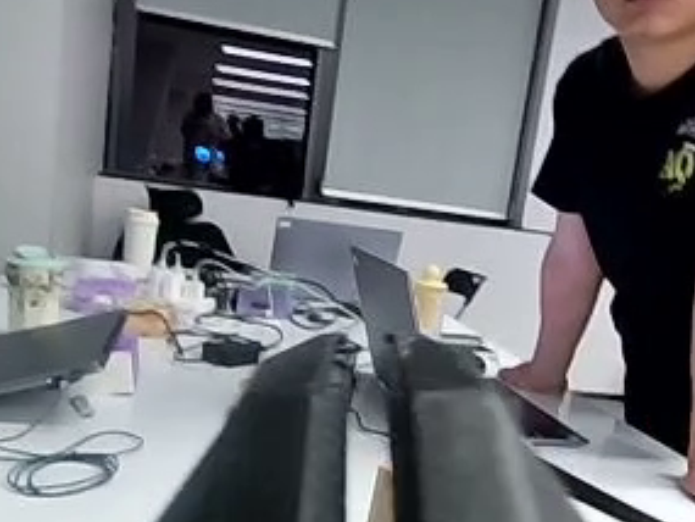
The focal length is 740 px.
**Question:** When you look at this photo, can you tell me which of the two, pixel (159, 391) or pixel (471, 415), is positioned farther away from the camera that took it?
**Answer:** pixel (159, 391)

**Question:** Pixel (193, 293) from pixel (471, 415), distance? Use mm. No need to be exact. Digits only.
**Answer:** 1535

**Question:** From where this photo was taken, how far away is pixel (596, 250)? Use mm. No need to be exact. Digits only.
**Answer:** 1187

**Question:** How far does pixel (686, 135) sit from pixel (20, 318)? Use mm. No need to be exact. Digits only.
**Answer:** 1009

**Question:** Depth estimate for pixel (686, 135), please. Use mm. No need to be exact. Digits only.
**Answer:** 987

